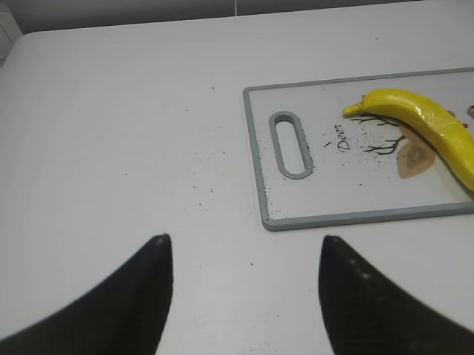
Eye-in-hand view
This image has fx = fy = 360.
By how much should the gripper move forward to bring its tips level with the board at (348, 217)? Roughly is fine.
23 centimetres
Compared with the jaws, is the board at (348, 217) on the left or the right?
right
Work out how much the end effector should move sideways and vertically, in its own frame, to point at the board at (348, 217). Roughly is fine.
11 centimetres right and 11 centimetres down
